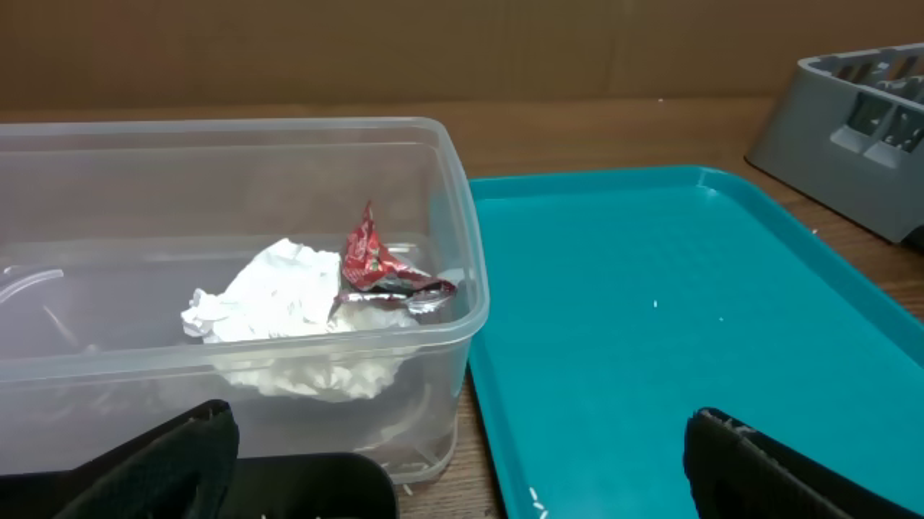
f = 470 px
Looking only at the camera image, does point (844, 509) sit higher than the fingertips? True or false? False
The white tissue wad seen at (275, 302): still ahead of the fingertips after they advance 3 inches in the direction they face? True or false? True
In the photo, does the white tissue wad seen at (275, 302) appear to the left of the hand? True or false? True
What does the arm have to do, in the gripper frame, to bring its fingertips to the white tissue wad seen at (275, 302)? Left by 4.1 inches, then down by 2.5 inches, then forward by 6.1 inches
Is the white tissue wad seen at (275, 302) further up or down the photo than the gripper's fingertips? Up
